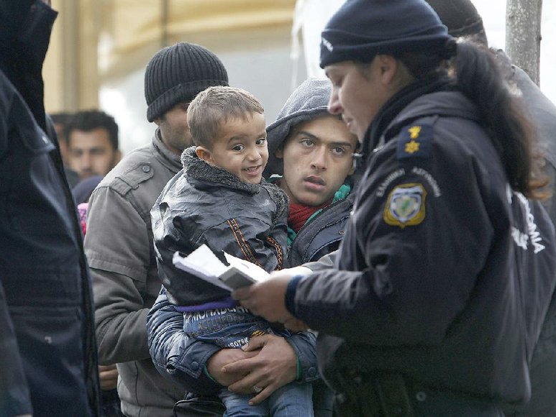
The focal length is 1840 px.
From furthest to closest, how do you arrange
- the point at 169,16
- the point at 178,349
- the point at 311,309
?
the point at 169,16
the point at 178,349
the point at 311,309

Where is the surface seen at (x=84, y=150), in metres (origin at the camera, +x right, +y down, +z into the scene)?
(-1.47, -0.44, 14.03)

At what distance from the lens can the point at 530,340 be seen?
16.0 ft

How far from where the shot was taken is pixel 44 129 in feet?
16.3

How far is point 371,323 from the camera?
441 cm

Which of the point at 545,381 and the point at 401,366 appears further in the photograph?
the point at 545,381

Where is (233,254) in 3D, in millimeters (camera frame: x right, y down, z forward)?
(-142, 146, 5879)

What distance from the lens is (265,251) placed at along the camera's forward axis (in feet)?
19.6

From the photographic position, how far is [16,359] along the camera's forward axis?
165 inches

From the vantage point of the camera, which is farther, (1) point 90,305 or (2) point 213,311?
(2) point 213,311

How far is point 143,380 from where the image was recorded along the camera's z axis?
7.07 metres

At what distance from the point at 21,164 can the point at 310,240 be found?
1.97m

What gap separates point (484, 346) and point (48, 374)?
1.08 m

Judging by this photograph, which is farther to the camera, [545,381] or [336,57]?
[545,381]

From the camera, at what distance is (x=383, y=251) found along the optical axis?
4297 millimetres

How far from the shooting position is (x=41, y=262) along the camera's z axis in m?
4.56

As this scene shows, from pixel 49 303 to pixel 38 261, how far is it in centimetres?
12

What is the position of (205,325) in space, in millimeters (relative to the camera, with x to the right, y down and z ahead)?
(-233, 375, 5906)

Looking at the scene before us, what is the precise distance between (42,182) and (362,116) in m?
0.86

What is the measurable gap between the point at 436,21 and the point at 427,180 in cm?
58

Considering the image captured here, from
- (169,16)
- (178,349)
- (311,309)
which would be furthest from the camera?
(169,16)

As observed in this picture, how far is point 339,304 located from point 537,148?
2.67 ft

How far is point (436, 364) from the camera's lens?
457cm
